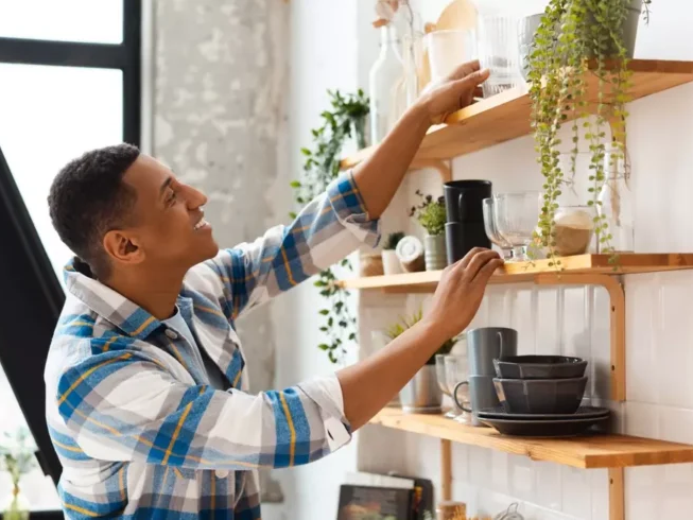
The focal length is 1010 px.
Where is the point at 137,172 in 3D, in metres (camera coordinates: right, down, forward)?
(-0.36, -0.15, 1.73)

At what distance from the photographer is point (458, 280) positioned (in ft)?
5.24

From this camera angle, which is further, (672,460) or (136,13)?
(136,13)

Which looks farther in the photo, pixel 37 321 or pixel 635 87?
pixel 37 321

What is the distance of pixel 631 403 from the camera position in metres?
1.66

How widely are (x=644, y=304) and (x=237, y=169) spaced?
189 centimetres

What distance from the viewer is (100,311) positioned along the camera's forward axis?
1.69 meters

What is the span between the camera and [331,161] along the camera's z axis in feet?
8.59

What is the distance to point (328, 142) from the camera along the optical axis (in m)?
2.66

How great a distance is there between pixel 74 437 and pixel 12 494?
5.92 feet

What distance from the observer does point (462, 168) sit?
226cm

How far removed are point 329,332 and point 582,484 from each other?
1038 millimetres

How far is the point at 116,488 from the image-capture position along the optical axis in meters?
1.68

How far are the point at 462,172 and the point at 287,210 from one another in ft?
3.78

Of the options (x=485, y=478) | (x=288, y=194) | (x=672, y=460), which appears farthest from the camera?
(x=288, y=194)

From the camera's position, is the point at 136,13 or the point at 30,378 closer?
the point at 30,378

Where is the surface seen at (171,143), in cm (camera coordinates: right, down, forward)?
(-56, -37, 324)

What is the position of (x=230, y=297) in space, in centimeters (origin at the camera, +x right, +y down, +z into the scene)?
(-23, 8, 205)

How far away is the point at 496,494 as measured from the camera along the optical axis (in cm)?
212

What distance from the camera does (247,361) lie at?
3.27 m

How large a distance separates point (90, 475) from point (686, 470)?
3.11 ft

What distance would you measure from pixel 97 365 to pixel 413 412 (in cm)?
85

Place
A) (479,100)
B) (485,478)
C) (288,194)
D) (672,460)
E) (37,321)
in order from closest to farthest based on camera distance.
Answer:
(672,460) < (479,100) < (485,478) < (37,321) < (288,194)
